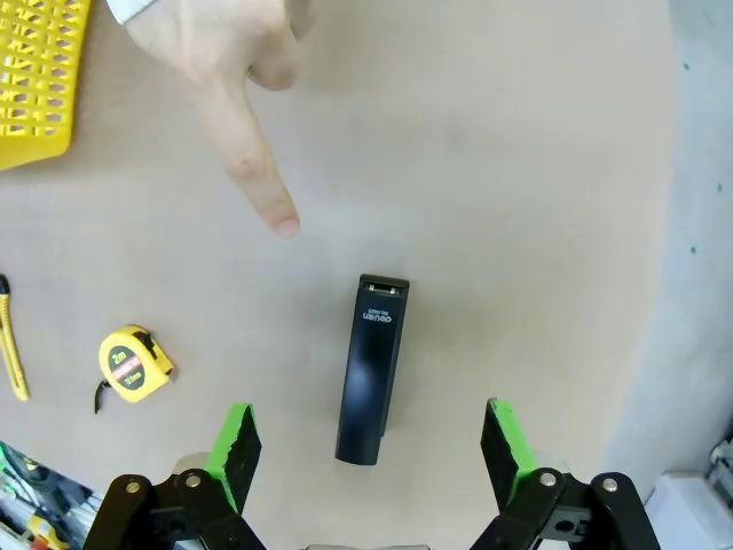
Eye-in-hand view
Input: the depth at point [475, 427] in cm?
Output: ~29 centimetres
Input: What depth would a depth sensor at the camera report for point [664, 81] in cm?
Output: ~21 centimetres
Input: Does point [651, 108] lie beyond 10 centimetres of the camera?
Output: Yep
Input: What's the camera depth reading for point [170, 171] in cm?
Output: ~27 centimetres
